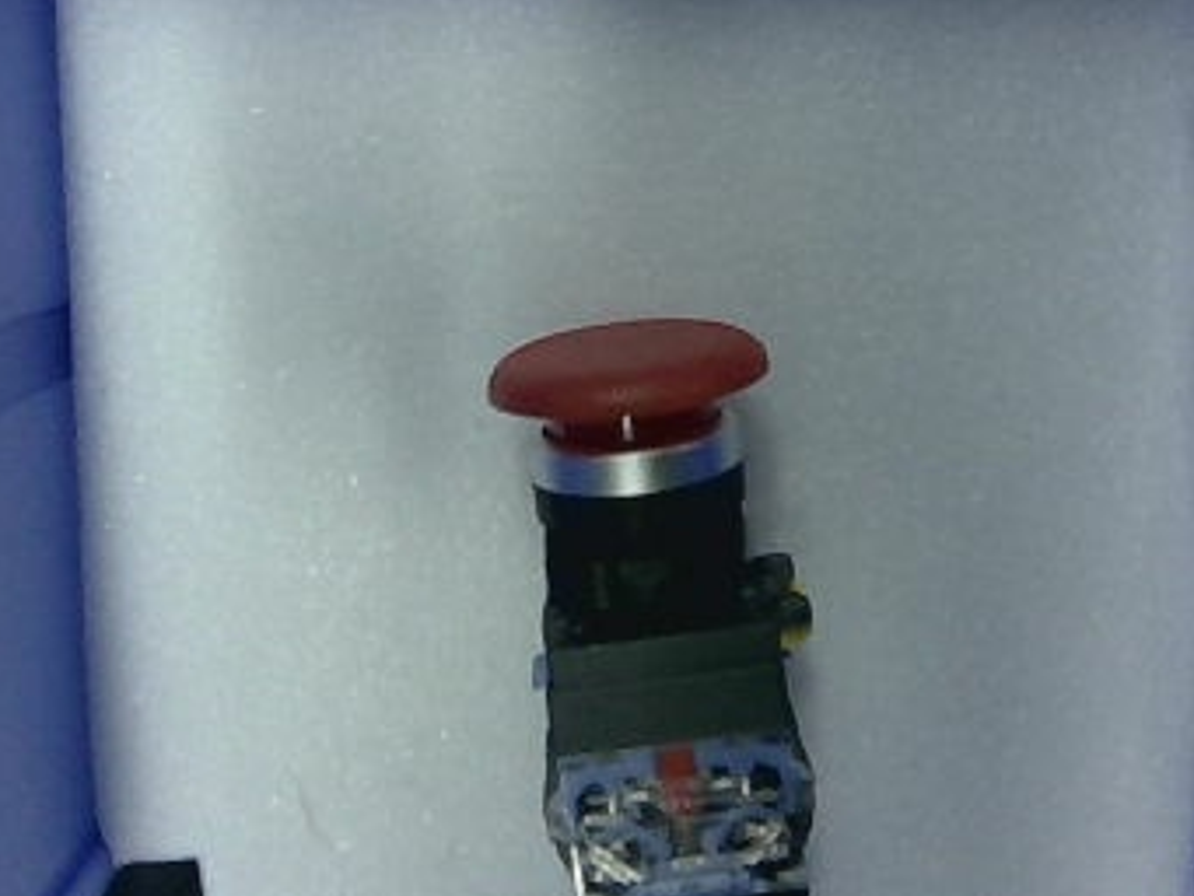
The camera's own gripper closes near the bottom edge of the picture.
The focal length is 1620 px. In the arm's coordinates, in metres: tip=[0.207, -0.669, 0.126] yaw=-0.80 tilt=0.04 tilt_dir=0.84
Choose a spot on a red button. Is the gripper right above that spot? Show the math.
Red button: pixel (646, 383)
Spot straight below the gripper: (687, 707)
Error right in the image ≈ -0.004 m
Error up in the image ≈ 0.044 m
Image right, in the arm's axes = (cos(yaw), sin(yaw)) = (cos(-0.80), sin(-0.80)) = (0.697, -0.717)
Image up, in the arm's axes = (-sin(yaw), cos(yaw)) = (0.717, 0.697)
Move = error right × image right + error up × image up = -0.004 × (0.697, -0.717) + 0.044 × (0.717, 0.697) = (0.029, 0.034) m
Goal = tip + move = (0.207, -0.669) + (0.029, 0.034) = (0.236, -0.635) m
Distance to move = √(0.029² + 0.034²) = 0.045 m
Lined up (within 0.02 m)? 0.045 ≥ 0.02, so no
